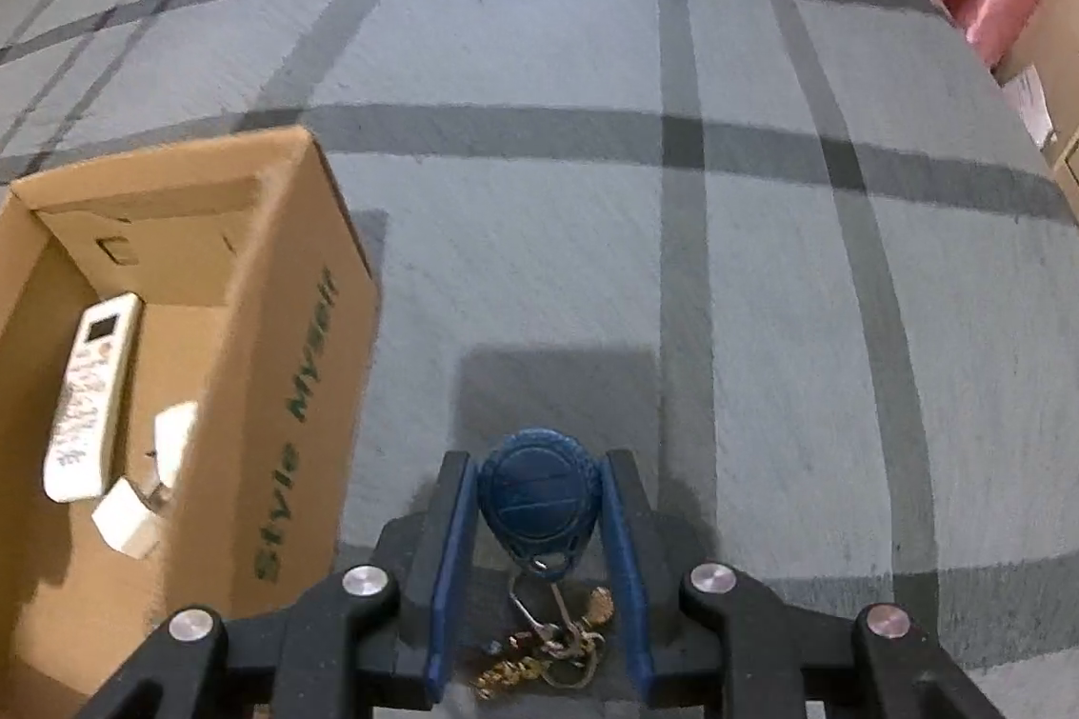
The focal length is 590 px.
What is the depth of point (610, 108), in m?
0.390
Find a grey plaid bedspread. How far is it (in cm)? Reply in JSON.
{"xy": [689, 188], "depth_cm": 34.6}
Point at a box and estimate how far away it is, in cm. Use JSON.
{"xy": [96, 227], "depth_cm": 25.9}
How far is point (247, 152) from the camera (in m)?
0.218
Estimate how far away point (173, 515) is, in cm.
13.0
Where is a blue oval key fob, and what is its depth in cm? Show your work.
Pixel: (540, 480)
Edge pixels: (494, 449), (588, 542)
Span in the image = sqrt((588 - 494)^2 + (542 - 449)^2) = 132 px
True span: about 2.8 cm
Depth = focal length * true span / span in the image = 590 * 2.8 / 132 = 12.5 cm
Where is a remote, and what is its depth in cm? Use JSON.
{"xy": [80, 449], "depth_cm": 23.4}
